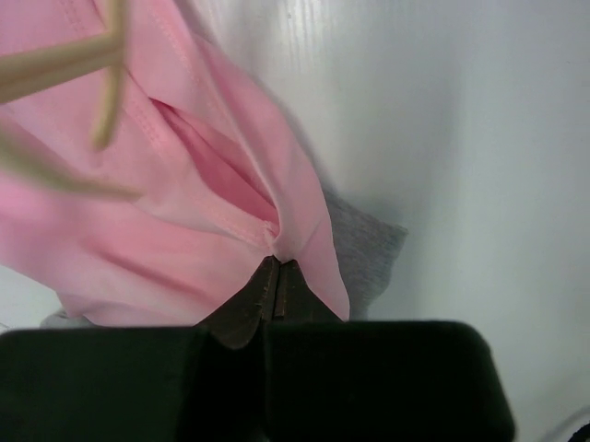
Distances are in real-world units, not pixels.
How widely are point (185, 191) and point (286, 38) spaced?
9.9 cm

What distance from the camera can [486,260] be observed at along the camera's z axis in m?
0.230

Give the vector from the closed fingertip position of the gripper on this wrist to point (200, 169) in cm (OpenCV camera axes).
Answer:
(-4.9, -4.8, 5.5)

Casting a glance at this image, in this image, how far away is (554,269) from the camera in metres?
0.228

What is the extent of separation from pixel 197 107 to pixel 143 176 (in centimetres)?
5.3

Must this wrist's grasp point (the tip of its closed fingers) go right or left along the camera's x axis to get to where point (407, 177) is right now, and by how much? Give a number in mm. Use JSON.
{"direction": "right", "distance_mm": 71}

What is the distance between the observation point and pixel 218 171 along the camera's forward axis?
206mm

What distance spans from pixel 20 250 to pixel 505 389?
0.355m

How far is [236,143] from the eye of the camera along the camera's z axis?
0.196 m

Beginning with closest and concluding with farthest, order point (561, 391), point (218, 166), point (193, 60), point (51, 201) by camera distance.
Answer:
1. point (193, 60)
2. point (218, 166)
3. point (51, 201)
4. point (561, 391)

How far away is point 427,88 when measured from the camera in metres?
0.191

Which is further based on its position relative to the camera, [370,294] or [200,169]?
[370,294]

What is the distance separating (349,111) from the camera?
20.0 centimetres

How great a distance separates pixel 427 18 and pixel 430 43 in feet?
0.038

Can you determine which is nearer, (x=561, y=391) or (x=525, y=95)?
(x=525, y=95)

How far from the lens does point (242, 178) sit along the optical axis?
207 mm

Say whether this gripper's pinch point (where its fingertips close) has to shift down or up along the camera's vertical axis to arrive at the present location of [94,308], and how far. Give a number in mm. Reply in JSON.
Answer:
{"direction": "down", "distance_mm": 40}

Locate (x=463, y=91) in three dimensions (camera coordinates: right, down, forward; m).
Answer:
(0.087, -0.069, 0.190)

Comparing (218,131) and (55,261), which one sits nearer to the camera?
(218,131)

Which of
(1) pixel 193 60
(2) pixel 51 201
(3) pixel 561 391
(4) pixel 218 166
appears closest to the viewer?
(1) pixel 193 60

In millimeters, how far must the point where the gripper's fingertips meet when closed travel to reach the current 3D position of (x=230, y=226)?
66

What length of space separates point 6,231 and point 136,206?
0.086m

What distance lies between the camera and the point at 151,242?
0.233 m

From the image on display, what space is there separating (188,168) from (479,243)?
7.19 inches

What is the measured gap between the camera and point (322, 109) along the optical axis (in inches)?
7.90

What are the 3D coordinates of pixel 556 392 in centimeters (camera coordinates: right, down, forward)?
(19.5, 13.0, 27.1)

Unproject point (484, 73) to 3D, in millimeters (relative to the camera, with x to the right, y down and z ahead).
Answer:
(96, -77, 185)
